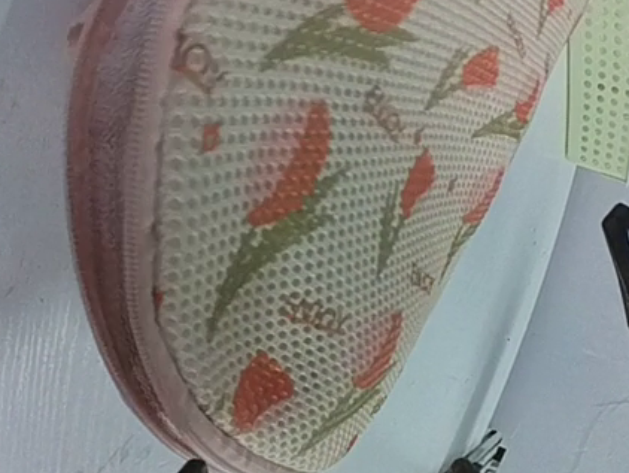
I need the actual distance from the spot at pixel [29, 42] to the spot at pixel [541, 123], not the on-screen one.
about 44.3 cm
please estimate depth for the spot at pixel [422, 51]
about 12.8 cm
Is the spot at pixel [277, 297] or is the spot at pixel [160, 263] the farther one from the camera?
the spot at pixel [277, 297]
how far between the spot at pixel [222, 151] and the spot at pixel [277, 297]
about 3.8 cm
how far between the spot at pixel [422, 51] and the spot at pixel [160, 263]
about 8.8 cm
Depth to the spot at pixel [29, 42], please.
about 9.6 cm
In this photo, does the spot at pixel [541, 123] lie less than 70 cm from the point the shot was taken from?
yes
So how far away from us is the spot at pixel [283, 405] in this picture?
about 12.4 cm
